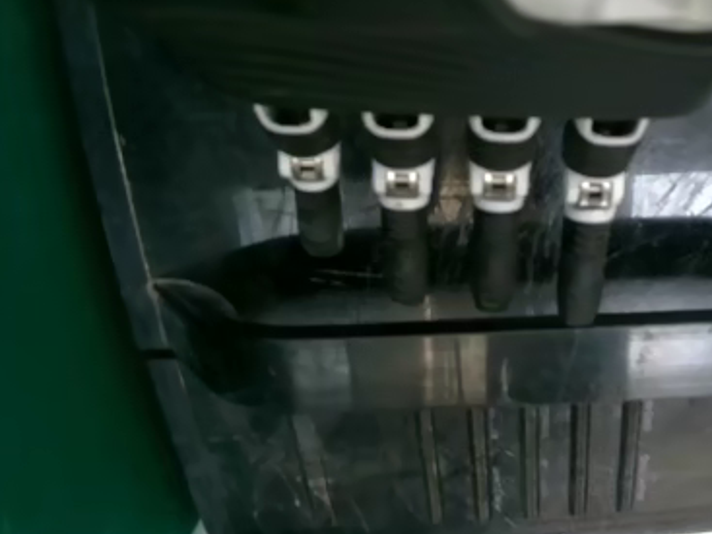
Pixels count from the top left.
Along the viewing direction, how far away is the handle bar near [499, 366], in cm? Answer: 19.1 centimeters
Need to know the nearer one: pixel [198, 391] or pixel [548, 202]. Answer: pixel [548, 202]
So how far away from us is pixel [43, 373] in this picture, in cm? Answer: 20.8 centimeters
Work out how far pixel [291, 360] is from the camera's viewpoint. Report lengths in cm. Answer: 19.8 centimeters
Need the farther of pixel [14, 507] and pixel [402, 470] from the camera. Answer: pixel [402, 470]
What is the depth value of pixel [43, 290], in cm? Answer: 21.1 centimeters
